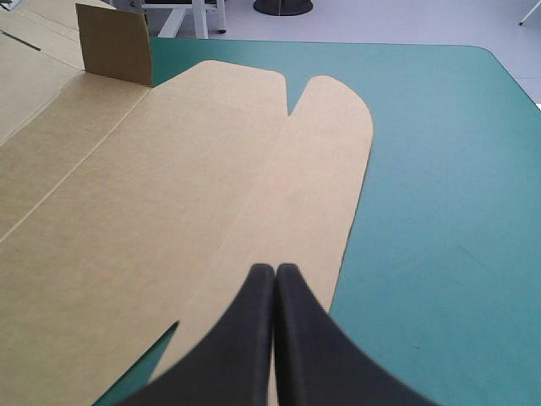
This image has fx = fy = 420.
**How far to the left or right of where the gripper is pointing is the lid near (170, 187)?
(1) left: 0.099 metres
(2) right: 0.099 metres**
(1)

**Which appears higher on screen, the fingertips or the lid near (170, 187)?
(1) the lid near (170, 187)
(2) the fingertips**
(1)

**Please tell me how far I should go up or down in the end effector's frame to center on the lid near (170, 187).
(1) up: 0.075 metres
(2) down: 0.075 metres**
(2)

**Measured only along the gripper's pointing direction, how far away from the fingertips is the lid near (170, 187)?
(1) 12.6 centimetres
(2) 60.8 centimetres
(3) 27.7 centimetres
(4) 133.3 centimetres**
(3)

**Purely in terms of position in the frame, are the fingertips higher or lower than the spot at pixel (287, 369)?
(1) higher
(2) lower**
(1)

